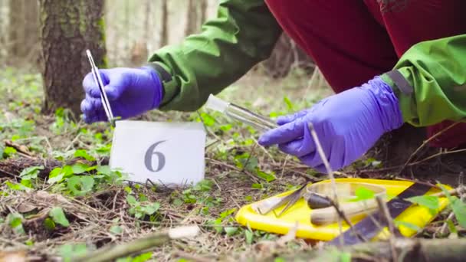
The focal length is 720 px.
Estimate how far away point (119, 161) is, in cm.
100.8
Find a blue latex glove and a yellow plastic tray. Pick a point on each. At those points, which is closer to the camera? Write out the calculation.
Blue latex glove: pixel (339, 126), depth ≈ 90.5 cm
Yellow plastic tray: pixel (333, 229), depth ≈ 78.5 cm
Depths: 78.5 < 90.5
Answer: yellow plastic tray
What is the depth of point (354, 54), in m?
1.120
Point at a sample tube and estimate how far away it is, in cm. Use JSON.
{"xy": [240, 113], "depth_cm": 109.3}
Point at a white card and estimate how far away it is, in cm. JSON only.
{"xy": [159, 152], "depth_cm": 103.3}
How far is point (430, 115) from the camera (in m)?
0.901
